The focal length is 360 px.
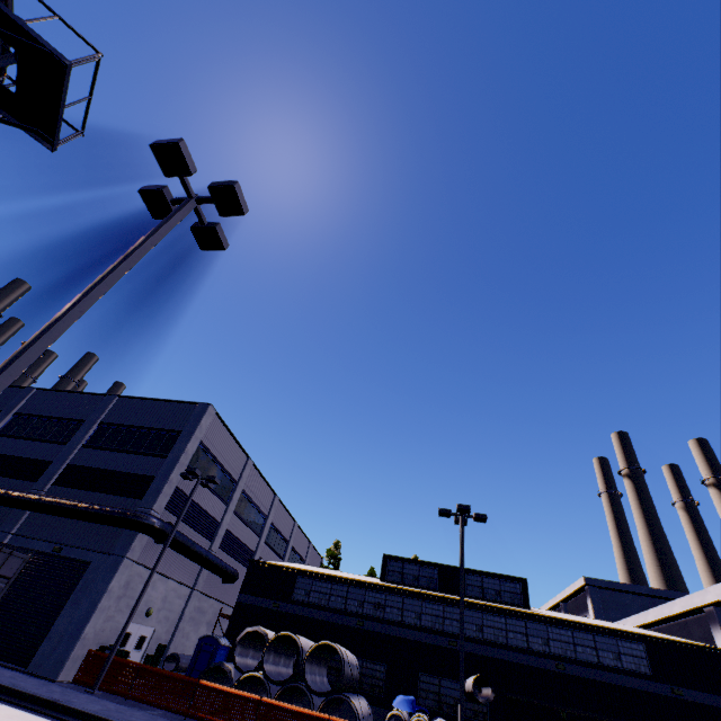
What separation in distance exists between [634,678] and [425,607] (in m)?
12.0

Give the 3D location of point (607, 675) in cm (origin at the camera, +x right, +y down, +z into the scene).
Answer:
(1428, 1818, 2081)

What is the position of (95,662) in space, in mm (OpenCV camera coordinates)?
(-12419, 14159, 16875)

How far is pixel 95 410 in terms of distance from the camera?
26.6 meters

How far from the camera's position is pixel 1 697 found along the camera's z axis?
1202 cm

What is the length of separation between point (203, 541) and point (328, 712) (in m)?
13.6

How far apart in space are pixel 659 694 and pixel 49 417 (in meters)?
43.1

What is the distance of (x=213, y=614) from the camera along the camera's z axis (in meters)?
27.8

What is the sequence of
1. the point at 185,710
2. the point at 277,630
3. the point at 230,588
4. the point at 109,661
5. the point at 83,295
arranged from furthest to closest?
1. the point at 230,588
2. the point at 277,630
3. the point at 109,661
4. the point at 185,710
5. the point at 83,295

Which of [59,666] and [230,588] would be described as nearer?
[59,666]

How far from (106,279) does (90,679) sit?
20.6 m

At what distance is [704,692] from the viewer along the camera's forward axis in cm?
1986

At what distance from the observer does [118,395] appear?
2739 cm

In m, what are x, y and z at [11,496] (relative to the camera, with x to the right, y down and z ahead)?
(-20.46, 7.97, 21.16)

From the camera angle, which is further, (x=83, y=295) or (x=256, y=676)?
(x=256, y=676)

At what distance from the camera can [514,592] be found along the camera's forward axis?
87.4ft

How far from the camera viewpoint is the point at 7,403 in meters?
28.6

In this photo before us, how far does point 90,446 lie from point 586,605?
52.6m

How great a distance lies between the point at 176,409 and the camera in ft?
85.4

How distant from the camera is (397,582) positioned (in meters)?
27.8

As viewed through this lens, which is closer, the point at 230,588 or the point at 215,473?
the point at 215,473

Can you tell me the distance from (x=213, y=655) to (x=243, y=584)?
18.7 feet

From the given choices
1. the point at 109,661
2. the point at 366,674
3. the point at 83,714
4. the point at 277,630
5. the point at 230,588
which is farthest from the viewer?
the point at 230,588
